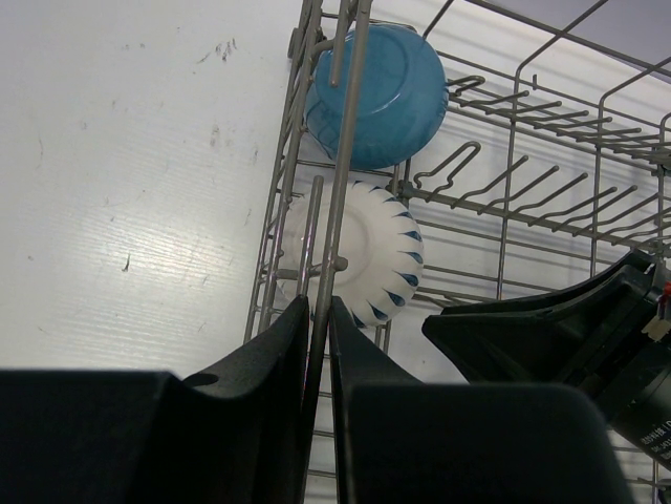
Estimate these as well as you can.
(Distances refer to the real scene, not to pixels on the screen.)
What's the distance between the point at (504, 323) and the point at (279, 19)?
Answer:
13.8 inches.
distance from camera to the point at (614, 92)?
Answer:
18.8 inches.
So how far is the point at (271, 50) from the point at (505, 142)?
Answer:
10.1 inches.
